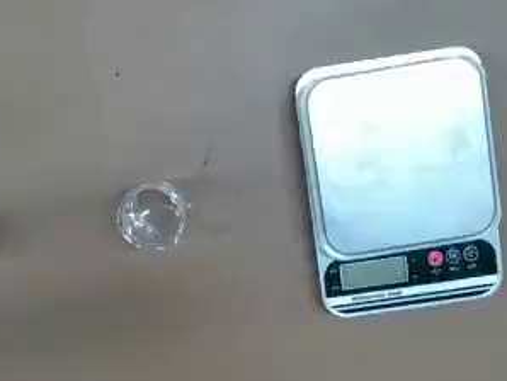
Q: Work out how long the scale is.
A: Roughly 20.2 centimetres
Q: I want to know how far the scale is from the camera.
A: Roughly 50.4 centimetres
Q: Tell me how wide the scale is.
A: Roughly 14.4 centimetres
